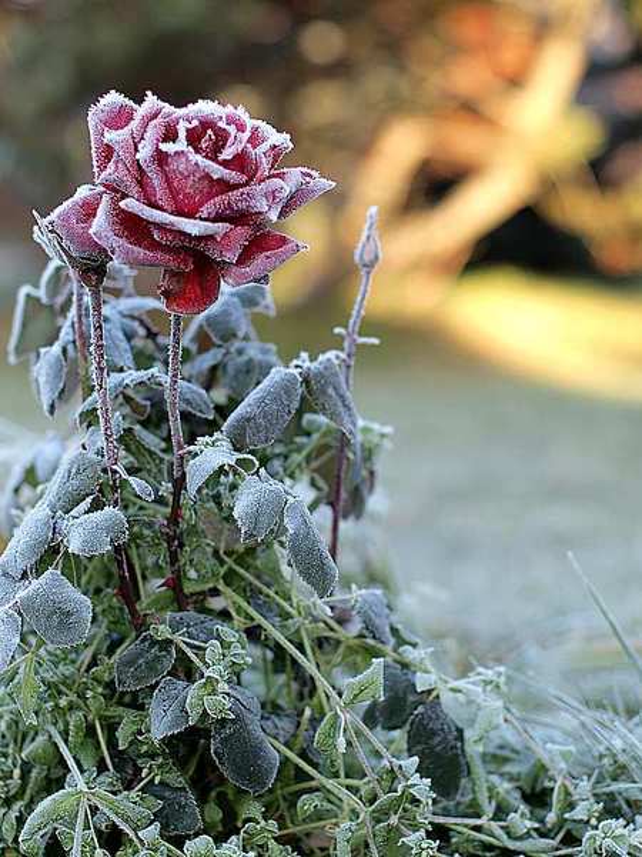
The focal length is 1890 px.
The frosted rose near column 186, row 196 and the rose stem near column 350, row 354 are 19.0 cm apart.
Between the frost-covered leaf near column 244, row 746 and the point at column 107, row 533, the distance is 9.4 cm.
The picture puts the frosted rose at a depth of 59.7 cm.
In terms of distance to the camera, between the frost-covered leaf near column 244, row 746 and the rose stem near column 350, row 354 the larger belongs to the rose stem.
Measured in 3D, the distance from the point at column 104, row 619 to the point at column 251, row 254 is 19.7 cm.
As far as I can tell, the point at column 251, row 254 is 60.9 cm from the camera.
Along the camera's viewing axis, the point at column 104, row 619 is 74.2 cm out.
